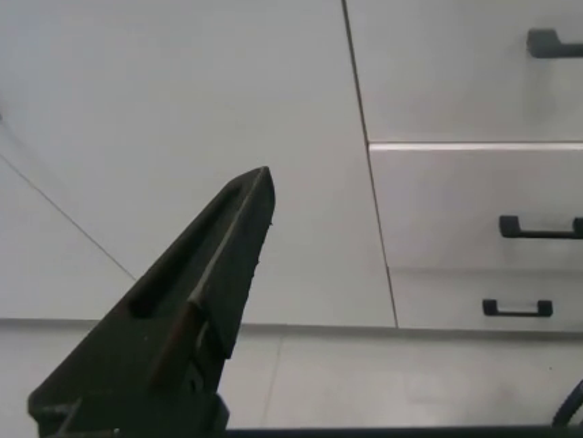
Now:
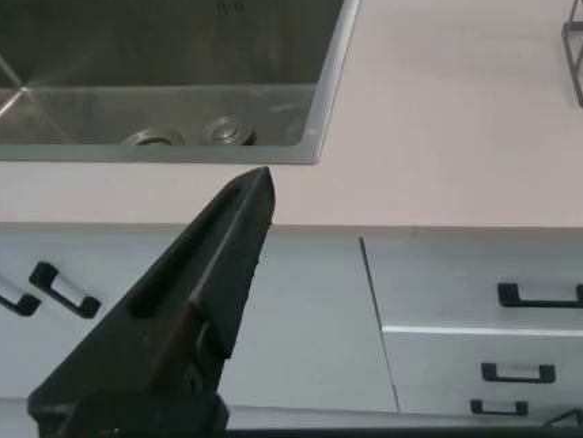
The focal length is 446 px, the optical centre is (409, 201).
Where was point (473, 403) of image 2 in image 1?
[486, 304]
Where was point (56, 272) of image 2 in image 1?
out of view
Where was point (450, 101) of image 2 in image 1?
out of view
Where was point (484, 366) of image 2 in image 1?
[503, 222]
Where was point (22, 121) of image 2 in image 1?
out of view
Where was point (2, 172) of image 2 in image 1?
out of view
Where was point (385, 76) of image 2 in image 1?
out of view
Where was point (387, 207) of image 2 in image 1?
out of view
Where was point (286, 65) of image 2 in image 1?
out of view
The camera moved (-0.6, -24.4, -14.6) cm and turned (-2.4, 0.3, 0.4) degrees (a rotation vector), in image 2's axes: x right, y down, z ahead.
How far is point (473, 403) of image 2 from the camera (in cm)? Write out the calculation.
Match in image 1: (486, 304)
Lens distortion: small
Corrected for the turn = (486, 304) rotated by (2.4, -0.3, -0.4) degrees = (484, 284)
Parallax in y = 284 - 403 = -119 px
Pixels from centre = 284 - 201 = 83 px
Depth = (focal length · move down - pixels from centre · move ahead) / parallax = (446 · (-24.4) - 83 · (-14.6)) / (-119) = (-10882.4 - (-1211.8)) / (-119) = -9670.6 / (-119) = 81.3 cm
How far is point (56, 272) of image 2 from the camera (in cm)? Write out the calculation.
Match in image 1: out of view, so can't triangulate
Depth ≈ 47.3 cm
